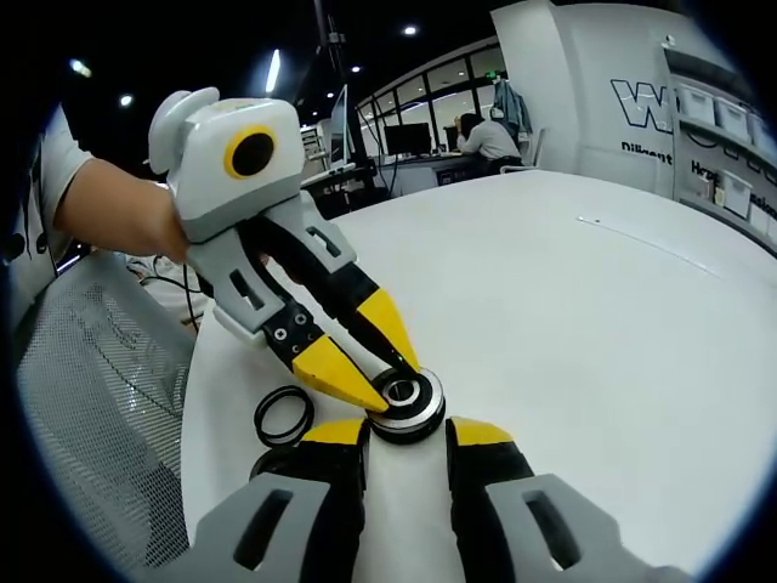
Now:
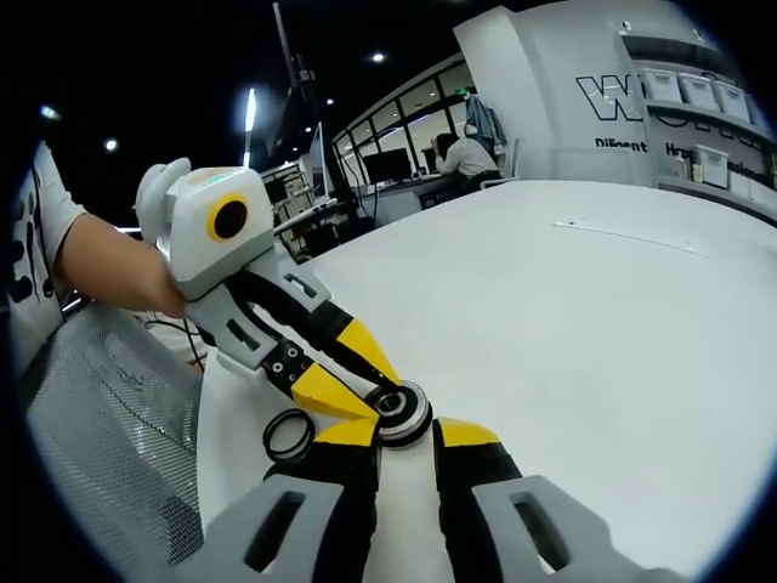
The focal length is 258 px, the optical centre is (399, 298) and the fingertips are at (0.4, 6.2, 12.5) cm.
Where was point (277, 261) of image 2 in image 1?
[301, 211]
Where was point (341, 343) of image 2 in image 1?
[361, 314]
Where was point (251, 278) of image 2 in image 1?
[268, 226]
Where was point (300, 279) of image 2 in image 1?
[324, 235]
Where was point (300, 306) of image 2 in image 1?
[320, 265]
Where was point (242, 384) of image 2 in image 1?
[238, 348]
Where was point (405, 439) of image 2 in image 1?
[414, 435]
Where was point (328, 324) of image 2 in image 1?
[349, 290]
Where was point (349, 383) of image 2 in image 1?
[358, 362]
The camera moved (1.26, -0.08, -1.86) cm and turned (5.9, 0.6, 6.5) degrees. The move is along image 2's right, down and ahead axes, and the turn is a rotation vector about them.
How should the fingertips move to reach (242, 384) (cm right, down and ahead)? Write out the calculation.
Same point in image 1: (238, 348)
Lens distortion: too large to triangulate
Estimated depth ≈ 22.4 cm
Right of the camera ≈ -16.6 cm
Down from the camera ≈ 9.0 cm
Offset = (right, down, depth) - fingertips = (-16.6, 9.0, 22.4) - (0.4, 6.2, 12.5) = (-17.0, 2.8, 9.9) cm
Would the fingertips close on that exact spot? no
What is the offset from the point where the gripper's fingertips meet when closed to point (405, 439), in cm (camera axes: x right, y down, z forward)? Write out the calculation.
Same point in image 1: (414, 435)
Lens distortion: too large to triangulate
Estimated depth ≈ 12.5 cm
Right of the camera ≈ 0.3 cm
Down from the camera ≈ 7.7 cm
Offset = (right, down, depth) - fingertips = (0.3, 7.7, 12.5) - (0.4, 6.2, 12.5) = (-0.1, 1.5, 0.0) cm
Would the fingertips close on that exact spot? maybe
